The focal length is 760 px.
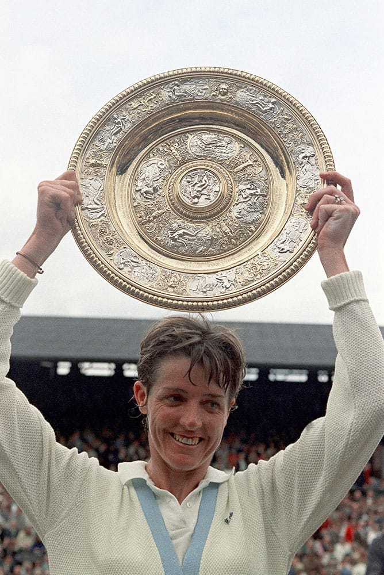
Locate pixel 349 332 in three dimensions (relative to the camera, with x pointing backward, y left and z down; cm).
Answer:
(-225, -47, 13)

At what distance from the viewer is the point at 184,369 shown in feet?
7.63

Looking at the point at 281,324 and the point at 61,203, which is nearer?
the point at 61,203

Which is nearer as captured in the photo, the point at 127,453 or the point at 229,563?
the point at 229,563

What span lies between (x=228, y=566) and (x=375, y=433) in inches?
22.9

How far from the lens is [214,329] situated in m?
2.44

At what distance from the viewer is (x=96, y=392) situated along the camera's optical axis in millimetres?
21172

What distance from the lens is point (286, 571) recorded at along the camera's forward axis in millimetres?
2312

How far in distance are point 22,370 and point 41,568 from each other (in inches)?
367

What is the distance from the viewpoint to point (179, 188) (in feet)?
11.6

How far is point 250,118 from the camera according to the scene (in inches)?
141

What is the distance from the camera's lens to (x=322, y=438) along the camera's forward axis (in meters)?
2.30

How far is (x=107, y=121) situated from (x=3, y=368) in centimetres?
159

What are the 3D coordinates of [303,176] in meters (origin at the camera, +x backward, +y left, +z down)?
(-3.39, -0.50, -0.50)

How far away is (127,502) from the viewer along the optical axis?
231 centimetres

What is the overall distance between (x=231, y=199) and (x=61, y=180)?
3.63 ft

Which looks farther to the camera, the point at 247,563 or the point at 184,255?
the point at 184,255

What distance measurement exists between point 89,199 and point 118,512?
1563mm

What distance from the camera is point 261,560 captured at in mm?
2215

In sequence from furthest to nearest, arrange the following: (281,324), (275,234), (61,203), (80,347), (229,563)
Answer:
(281,324)
(80,347)
(275,234)
(61,203)
(229,563)

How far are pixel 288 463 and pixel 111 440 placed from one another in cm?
1696

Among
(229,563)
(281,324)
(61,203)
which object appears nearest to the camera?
(229,563)

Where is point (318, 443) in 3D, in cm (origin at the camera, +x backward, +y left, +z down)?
(-231, -38, 48)
